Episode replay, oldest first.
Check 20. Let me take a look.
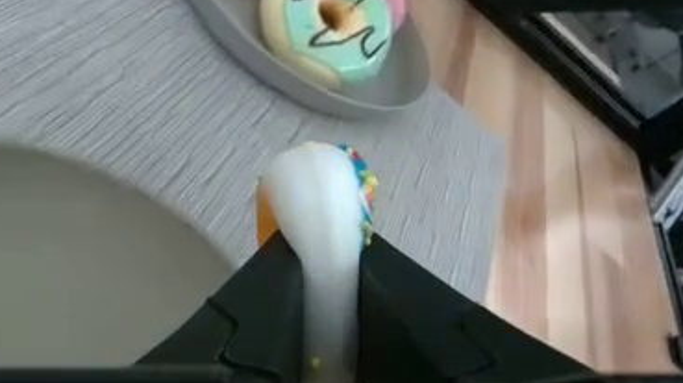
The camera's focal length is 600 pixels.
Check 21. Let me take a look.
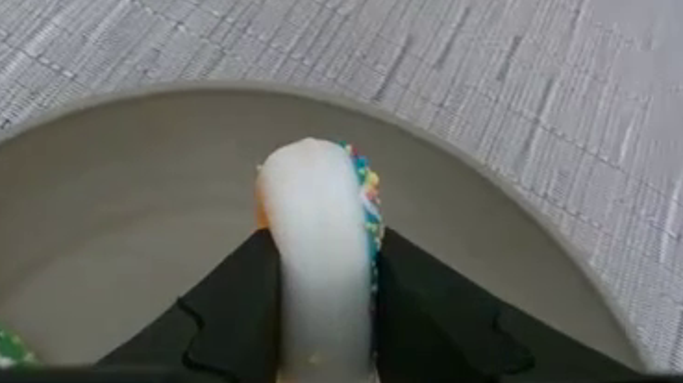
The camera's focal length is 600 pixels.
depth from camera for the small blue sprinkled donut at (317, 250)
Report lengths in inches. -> 3.6 inches.
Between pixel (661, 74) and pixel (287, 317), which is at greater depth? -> Pixel (661, 74).
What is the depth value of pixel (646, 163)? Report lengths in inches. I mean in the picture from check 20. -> 26.2 inches.
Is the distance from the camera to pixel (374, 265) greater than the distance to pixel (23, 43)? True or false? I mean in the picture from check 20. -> False.
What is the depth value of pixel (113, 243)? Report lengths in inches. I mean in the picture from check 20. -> 8.0 inches.
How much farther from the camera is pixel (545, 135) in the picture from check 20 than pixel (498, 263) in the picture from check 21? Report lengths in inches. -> 14.9 inches.
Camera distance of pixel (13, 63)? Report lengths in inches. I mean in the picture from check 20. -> 9.0 inches.
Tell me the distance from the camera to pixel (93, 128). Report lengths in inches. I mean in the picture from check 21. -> 5.5 inches.
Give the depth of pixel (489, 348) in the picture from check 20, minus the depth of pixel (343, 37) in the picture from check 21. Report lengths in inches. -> -5.1 inches.
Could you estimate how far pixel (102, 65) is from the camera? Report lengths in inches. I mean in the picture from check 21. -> 6.6 inches.
